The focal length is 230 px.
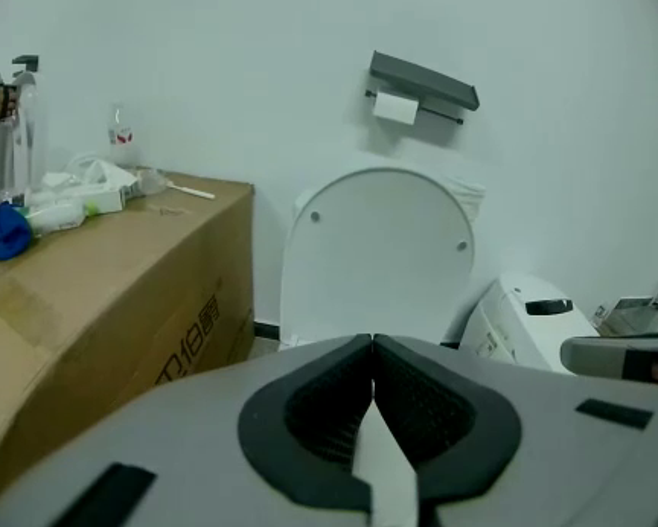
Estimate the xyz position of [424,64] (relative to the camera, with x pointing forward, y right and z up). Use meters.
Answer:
(0.424, 0.233, 0.511)

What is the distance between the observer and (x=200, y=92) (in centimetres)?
51.7

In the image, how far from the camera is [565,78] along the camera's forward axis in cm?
34.3

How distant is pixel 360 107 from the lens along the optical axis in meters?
0.515

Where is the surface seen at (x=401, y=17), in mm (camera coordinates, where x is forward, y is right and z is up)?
(360, 159, 615)

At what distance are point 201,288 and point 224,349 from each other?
0.271m

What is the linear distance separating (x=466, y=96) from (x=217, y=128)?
69.4 centimetres

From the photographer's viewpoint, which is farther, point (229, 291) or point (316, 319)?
point (229, 291)

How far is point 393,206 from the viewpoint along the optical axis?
36.9cm

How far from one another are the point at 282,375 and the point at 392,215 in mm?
343

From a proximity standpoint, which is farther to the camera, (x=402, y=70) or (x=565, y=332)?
(x=565, y=332)

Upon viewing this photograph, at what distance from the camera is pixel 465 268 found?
1.331 feet

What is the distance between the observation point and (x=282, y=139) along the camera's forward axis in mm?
582

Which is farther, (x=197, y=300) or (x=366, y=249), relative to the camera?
(x=197, y=300)

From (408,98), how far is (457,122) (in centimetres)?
17.1

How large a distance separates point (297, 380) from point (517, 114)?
82.7 cm

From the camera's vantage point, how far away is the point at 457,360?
8.0 cm

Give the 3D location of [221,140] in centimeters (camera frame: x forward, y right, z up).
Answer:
(59.5, -32.6, 34.2)

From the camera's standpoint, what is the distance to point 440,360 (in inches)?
3.21

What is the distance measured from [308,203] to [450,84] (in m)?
0.477

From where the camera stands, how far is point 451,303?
44.1 centimetres
